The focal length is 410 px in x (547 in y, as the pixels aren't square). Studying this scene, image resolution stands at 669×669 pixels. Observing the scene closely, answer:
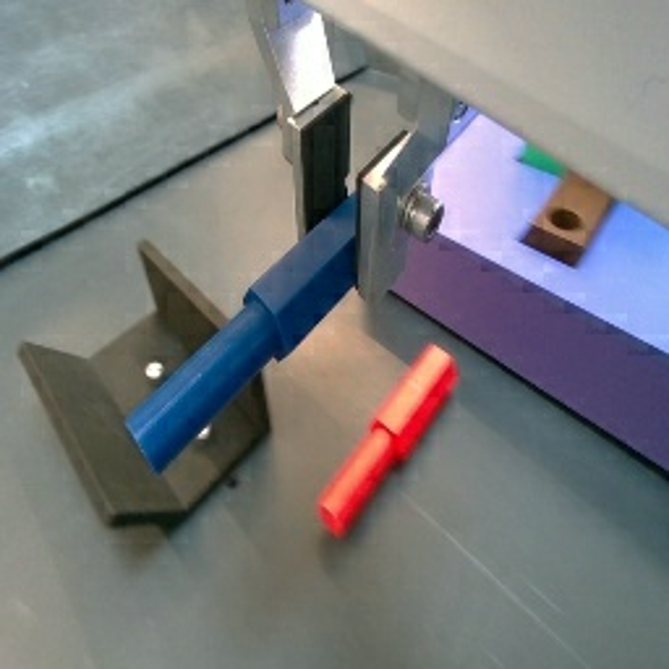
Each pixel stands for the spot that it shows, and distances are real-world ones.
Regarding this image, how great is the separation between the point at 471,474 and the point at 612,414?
3.07 inches

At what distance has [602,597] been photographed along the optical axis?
0.582ft

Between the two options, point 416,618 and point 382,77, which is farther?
point 382,77

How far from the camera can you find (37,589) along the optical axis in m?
0.19

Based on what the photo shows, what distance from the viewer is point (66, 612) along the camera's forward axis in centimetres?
18.3

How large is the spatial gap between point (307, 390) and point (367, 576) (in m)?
0.09

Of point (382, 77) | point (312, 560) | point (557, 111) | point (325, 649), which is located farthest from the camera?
point (382, 77)

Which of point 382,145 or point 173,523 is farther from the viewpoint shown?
point 382,145

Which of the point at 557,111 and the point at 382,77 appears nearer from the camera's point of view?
the point at 557,111

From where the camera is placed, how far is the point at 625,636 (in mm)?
169

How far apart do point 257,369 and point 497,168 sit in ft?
0.77

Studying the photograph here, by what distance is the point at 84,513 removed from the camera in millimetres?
211

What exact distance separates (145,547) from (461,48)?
0.680ft

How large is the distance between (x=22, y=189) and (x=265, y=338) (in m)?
0.34

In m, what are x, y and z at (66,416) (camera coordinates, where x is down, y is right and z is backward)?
(0.031, -0.129, -0.200)

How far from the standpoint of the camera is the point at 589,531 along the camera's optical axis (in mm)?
194

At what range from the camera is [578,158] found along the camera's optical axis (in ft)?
0.20

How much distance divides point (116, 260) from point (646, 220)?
0.38 meters

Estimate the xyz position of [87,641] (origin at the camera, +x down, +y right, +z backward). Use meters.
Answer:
(0.101, -0.105, -0.176)

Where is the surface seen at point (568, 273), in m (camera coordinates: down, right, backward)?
(-0.025, 0.130, -0.218)

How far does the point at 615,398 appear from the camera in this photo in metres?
0.21

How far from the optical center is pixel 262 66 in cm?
49.2

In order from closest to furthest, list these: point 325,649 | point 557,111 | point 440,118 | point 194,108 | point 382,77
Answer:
point 557,111
point 440,118
point 325,649
point 194,108
point 382,77
